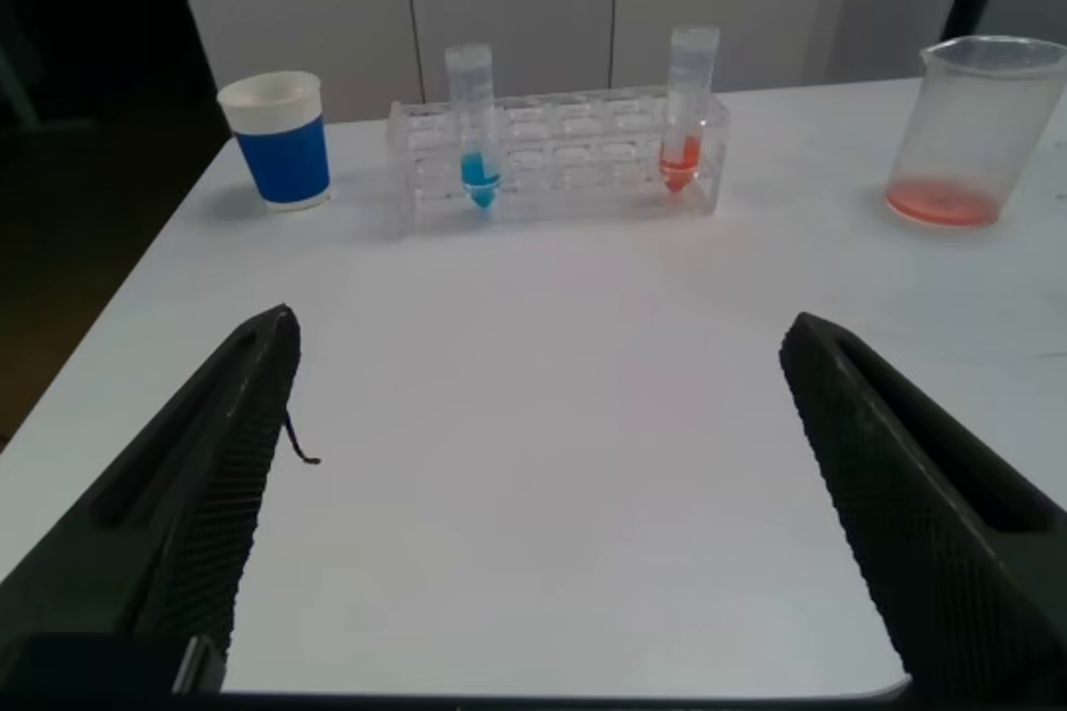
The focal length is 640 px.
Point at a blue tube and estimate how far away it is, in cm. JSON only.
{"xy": [475, 145], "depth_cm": 45.6}
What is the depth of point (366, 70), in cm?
128.4
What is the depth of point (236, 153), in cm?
62.4
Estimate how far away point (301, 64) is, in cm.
124.5
